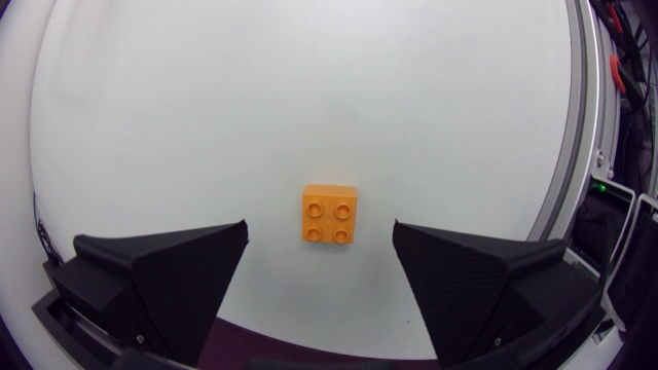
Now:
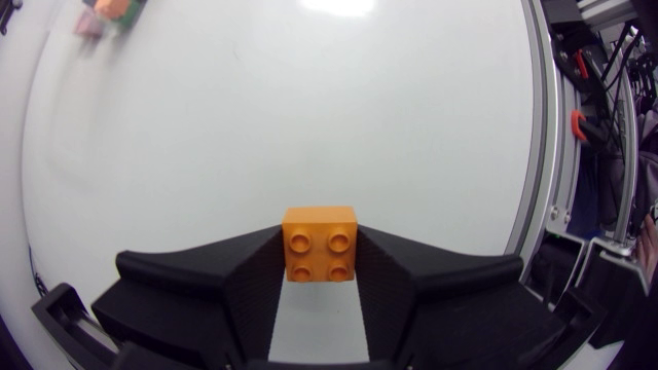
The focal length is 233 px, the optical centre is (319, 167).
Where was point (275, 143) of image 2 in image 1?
[278, 18]
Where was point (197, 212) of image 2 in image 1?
[184, 102]
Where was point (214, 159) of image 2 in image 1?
[210, 41]
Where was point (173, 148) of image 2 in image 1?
[170, 38]
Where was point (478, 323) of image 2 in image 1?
on the gripper
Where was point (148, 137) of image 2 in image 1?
[147, 33]
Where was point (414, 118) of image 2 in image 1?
[443, 8]
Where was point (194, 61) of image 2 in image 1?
out of view
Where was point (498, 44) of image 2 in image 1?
out of view
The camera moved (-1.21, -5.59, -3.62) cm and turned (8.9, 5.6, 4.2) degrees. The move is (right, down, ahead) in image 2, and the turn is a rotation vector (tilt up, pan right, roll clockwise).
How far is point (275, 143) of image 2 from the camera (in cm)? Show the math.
Match in image 1: (278, 18)
Lens distortion: too large to triangulate
Depth ≈ 17.6 cm
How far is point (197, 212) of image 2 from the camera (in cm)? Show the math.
Match in image 1: (184, 102)
Lens distortion: too large to triangulate
Depth ≈ 17.8 cm
